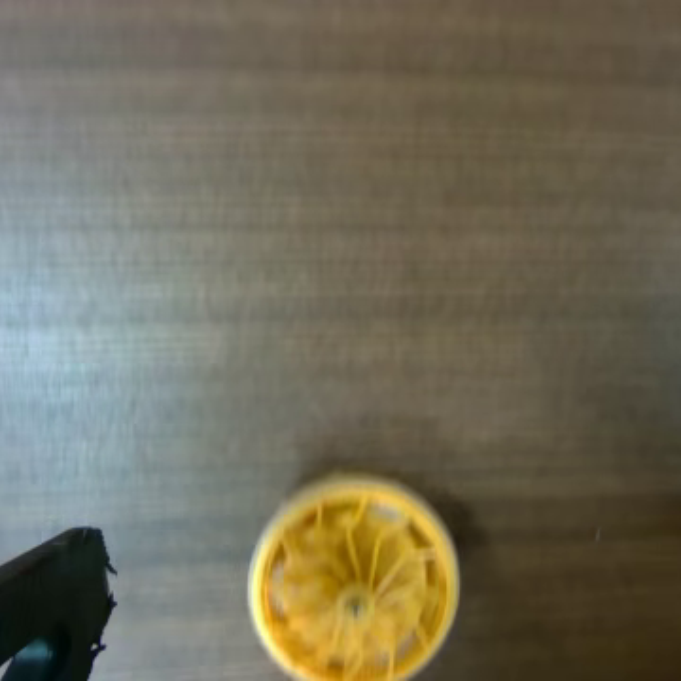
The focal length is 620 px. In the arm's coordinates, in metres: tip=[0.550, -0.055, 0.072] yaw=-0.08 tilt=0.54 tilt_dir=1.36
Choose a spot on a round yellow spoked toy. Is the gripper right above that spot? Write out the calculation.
Round yellow spoked toy: at (356, 568)
Where the gripper would land: (382, 497)
Error right in the picture ~ -0.006 m
Error up in the picture ~ -0.017 m
Picture right, in the arm's axes = (cos(yaw), sin(yaw)) = (cos(-0.08), sin(-0.08)) = (0.997, -0.080)
Picture up, in the arm's axes = (-sin(yaw), cos(yaw)) = (0.080, 0.997)
Move = error right * picture right + error up * picture up = -0.006 * (0.997, -0.080) + (-0.017) * (0.080, 0.997) = (-0.007, -0.016) m
New position = tip + move = (0.550, -0.055) + (-0.007, -0.016) = (0.543, -0.071) m
Length of the move = sqrt((-0.007)**2 + (-0.016)**2) = 0.017 m
Lined up (within 0.02 m)? 0.017 < 0.02, so yes
